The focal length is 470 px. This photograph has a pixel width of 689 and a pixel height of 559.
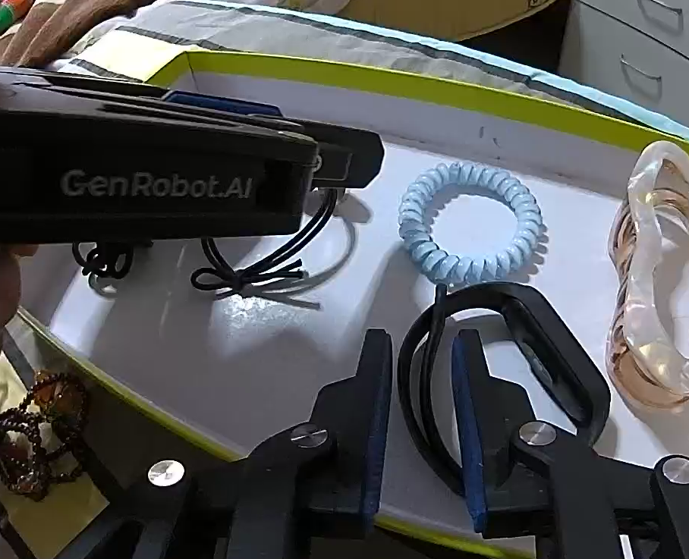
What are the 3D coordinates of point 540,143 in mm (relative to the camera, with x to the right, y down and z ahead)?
(78, -54, 169)

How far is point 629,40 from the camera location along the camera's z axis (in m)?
0.67

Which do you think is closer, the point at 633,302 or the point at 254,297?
the point at 633,302

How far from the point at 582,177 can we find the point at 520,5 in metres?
0.75

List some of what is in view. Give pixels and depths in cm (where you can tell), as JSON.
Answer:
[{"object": "beaded bracelet", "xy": [31, 433]}, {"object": "black clip", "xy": [543, 350], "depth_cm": 12.4}]

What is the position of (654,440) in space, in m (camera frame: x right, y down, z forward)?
(0.093, 0.054, 0.116)

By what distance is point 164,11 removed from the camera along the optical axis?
33.1 centimetres

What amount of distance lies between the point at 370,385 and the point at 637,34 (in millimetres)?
892

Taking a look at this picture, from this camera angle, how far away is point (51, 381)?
0.15 meters

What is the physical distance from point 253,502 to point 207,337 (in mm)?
96

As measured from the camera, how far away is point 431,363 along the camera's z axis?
0.442ft

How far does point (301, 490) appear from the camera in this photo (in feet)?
0.24

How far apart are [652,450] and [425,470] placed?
0.07 meters

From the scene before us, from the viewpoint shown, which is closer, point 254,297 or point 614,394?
point 614,394

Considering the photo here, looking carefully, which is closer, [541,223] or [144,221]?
[144,221]

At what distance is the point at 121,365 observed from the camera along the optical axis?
0.15 metres

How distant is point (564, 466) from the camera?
6.8 cm

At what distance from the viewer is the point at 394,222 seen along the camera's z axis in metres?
0.17
